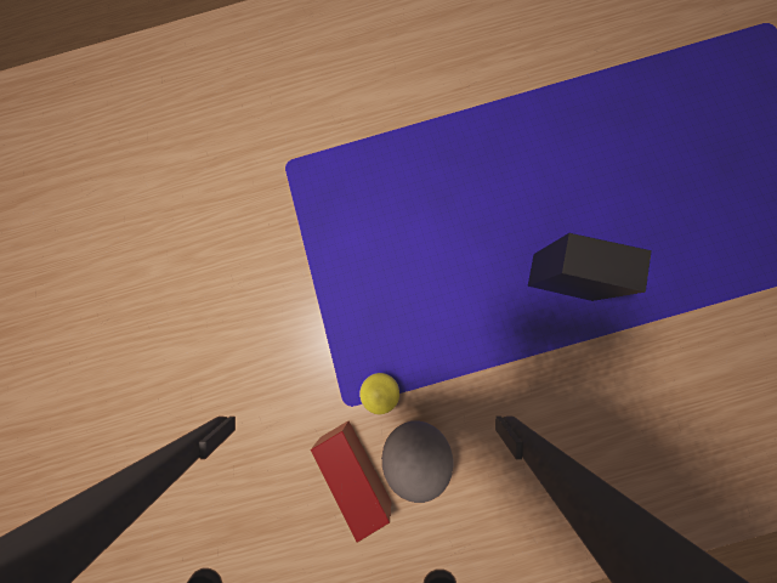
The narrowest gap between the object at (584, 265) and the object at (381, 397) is 0.176 metres.
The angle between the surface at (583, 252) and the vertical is 90°.
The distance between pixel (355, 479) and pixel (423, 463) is 0.073 metres.
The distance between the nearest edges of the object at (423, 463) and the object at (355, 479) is 0.015 metres.
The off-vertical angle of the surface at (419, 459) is 68°.
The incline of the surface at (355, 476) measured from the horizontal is 0°.
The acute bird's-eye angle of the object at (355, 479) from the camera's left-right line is 60°.
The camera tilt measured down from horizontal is 82°.
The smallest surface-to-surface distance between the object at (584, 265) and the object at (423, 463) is 0.177 metres.
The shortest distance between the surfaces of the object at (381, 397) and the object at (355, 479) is 0.027 metres.
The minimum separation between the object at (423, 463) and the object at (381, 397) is 0.015 metres.
